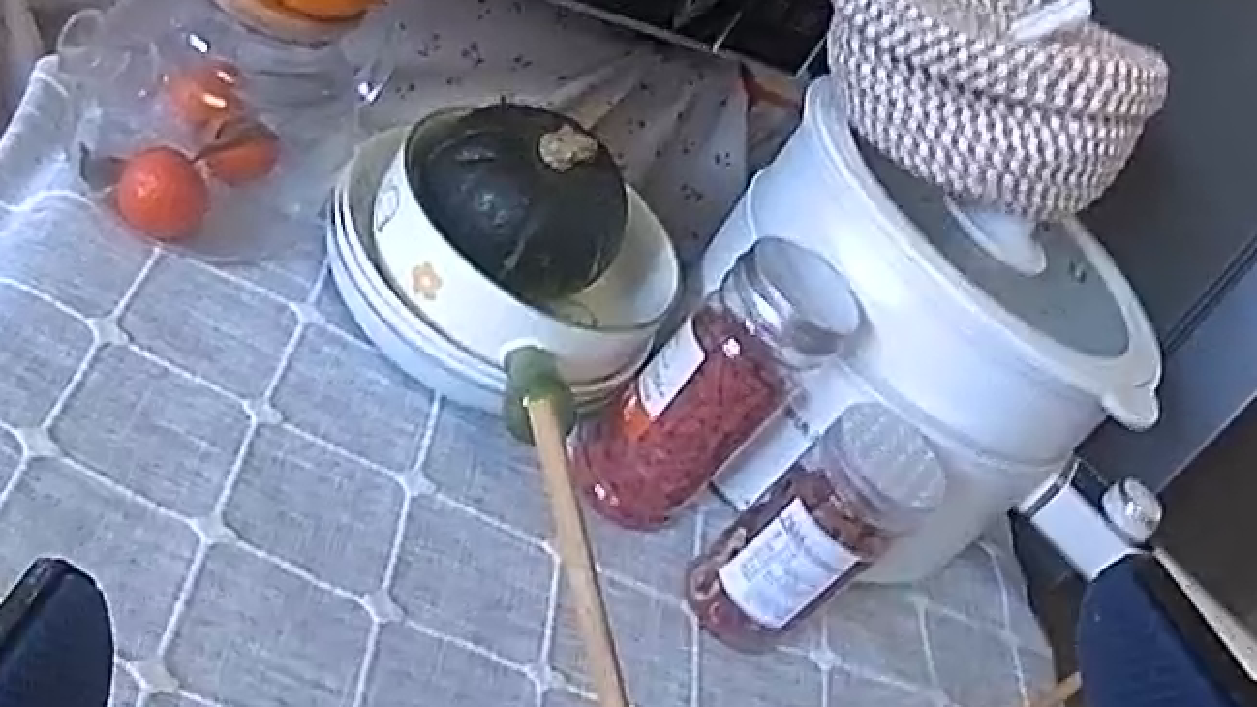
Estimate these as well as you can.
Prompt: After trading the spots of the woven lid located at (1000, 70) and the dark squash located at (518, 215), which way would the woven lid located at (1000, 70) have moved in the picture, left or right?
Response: Left

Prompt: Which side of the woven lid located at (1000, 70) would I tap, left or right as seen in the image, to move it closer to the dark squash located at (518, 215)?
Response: Right

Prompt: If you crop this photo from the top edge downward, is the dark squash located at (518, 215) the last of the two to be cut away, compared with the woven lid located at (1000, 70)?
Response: Yes

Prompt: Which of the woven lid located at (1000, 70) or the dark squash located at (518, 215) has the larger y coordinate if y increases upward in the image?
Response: The woven lid

